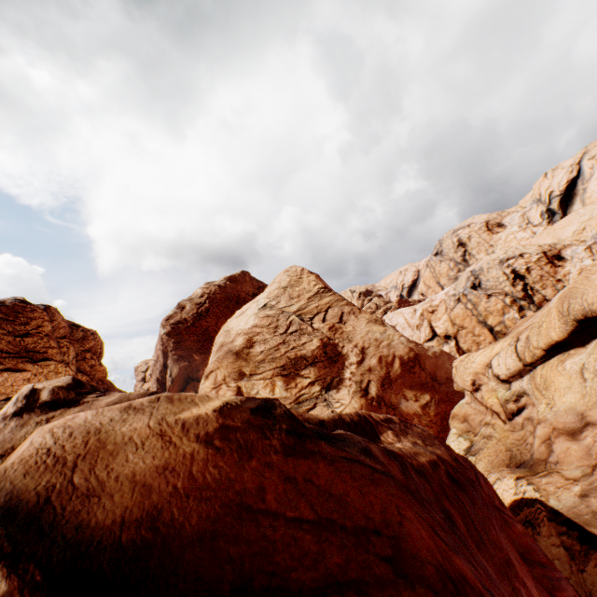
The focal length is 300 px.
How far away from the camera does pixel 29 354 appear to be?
23953mm

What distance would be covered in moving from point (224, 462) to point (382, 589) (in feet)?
8.26

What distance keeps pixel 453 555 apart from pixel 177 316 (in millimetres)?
54547

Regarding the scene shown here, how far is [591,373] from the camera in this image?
40.4ft

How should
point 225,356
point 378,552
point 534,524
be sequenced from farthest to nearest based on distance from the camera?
point 225,356 → point 534,524 → point 378,552

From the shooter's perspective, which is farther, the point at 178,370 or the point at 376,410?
the point at 178,370

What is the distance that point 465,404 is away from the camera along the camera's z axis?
21.8 m

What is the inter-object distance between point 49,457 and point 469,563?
256 inches

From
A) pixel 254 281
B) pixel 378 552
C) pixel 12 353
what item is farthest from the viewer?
pixel 254 281

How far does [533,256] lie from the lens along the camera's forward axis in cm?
4284

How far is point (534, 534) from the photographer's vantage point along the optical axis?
11672 millimetres

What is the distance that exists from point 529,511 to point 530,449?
15.7 feet

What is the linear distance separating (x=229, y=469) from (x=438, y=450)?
24.2 ft

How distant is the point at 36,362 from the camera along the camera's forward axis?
2370 centimetres

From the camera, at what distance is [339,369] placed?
30.3m

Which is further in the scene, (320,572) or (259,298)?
(259,298)

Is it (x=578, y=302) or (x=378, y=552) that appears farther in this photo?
(x=578, y=302)

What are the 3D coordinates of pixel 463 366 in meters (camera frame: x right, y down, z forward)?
(11.68, 4.80, 21.17)

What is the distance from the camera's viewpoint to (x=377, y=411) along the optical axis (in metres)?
27.3

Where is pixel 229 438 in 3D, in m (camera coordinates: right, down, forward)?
(-1.00, 2.02, 4.30)

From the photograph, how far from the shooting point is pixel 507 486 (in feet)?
45.6

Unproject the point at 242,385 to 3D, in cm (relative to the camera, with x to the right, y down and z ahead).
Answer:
(-560, 880, 3011)

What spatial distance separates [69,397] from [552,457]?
18.8 meters
